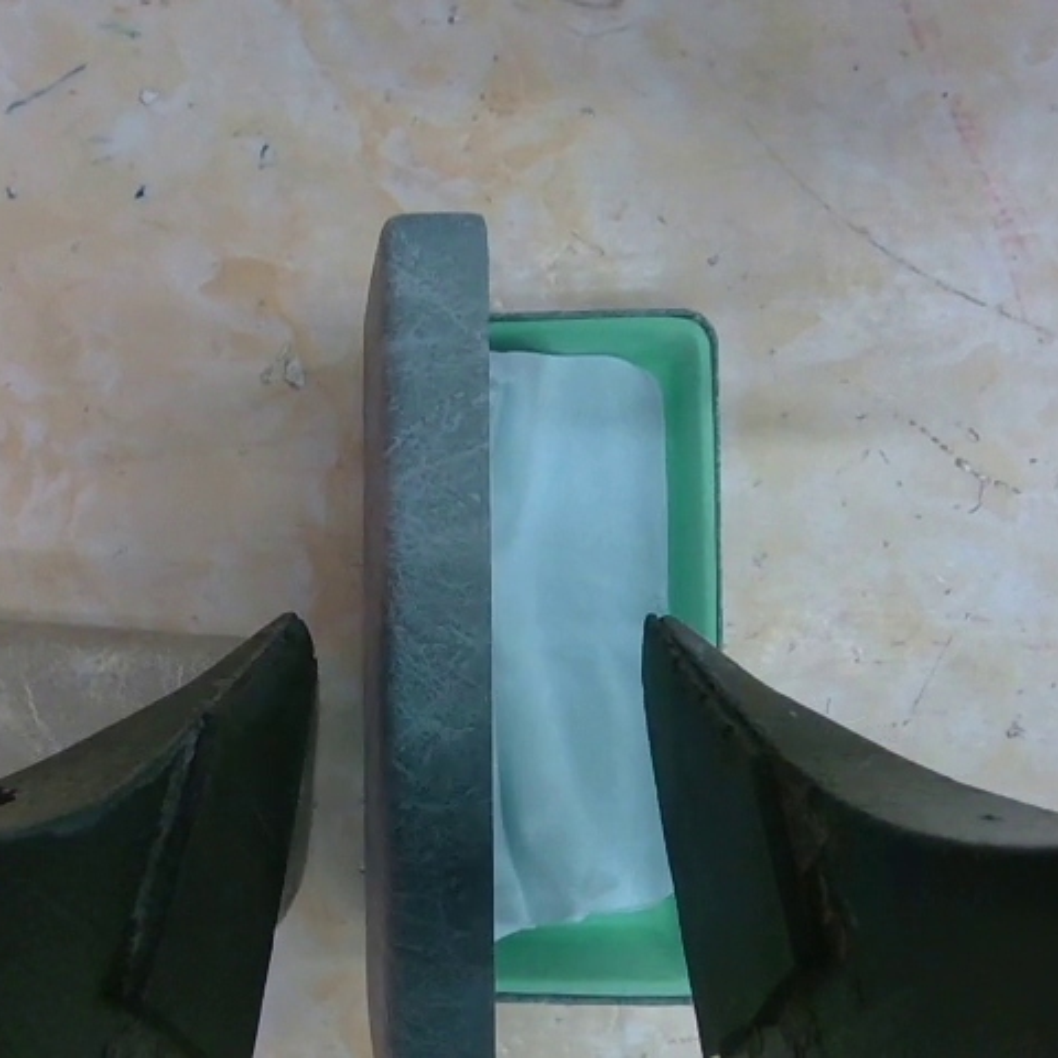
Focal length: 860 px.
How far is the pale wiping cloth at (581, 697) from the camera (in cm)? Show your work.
Real span ~ 13.5 cm
Endpoints: (578, 357), (583, 915)
Span in the image = sqrt((583 - 578)**2 + (915 - 357)**2) = 558 px
Depth = focal length * real span / span in the image = 860 * 13.5 / 558 = 20.8 cm
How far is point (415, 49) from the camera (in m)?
0.222
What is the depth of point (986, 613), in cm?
21.2
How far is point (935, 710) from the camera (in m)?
0.212
